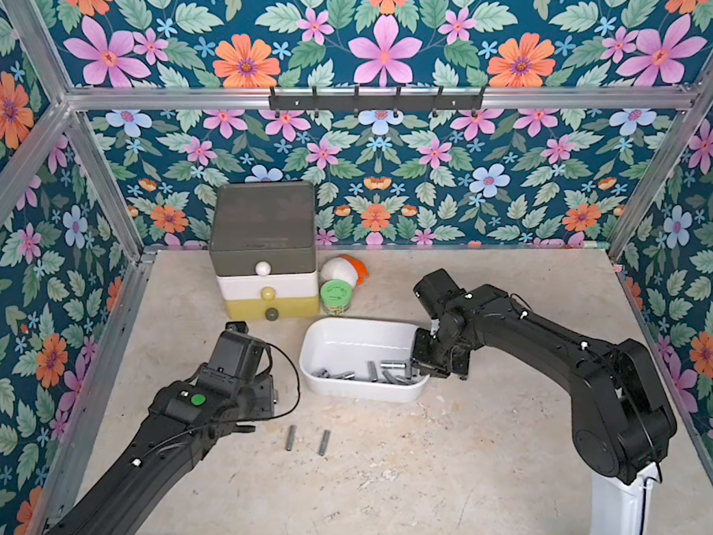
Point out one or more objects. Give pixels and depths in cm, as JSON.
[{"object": "white orange ball toy", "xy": [345, 268], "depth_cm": 110.9}, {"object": "grey white yellow drawer box", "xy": [263, 246], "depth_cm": 94.2}]
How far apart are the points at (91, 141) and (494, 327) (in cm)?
87.7
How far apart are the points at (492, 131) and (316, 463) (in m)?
0.74
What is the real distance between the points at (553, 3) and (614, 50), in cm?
15.6
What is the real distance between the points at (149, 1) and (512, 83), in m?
0.66
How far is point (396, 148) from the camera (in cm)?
105.9
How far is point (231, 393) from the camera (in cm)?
61.4
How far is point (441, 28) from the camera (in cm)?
86.4
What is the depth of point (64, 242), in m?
1.00
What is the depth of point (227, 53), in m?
0.90
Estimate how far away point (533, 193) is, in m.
1.15
